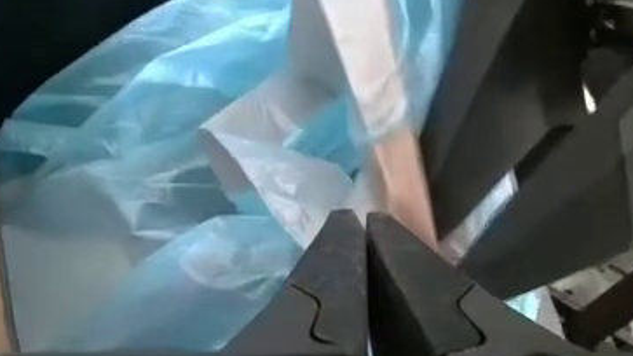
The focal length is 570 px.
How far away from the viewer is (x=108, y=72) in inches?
8.97

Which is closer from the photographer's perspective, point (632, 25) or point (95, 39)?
point (632, 25)

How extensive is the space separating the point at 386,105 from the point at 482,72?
0.069 ft

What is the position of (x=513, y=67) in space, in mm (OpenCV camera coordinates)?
(43, -24, 122)

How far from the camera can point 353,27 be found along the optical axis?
12.1cm

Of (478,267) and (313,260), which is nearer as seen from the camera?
(313,260)

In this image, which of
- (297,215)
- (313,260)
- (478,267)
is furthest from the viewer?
(297,215)

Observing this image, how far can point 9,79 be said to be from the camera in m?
0.248

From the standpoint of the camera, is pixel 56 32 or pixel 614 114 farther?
pixel 56 32

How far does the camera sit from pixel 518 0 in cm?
11.8

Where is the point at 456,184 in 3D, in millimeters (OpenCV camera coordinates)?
(29, 1, 117)

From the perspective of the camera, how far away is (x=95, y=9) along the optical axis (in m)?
0.255

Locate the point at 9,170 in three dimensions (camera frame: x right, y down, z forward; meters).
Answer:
(-0.133, -0.004, 0.243)

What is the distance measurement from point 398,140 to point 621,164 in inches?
1.60

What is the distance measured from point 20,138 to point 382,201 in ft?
0.639

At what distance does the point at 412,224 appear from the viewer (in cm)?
11.3

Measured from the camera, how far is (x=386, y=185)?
113mm

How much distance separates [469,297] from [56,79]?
22.1 cm

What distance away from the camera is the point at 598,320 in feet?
2.237

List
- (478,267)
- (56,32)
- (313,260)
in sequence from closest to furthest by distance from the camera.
(313,260) < (478,267) < (56,32)

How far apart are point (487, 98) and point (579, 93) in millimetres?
44

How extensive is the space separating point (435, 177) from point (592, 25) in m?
0.066

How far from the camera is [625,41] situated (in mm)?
138
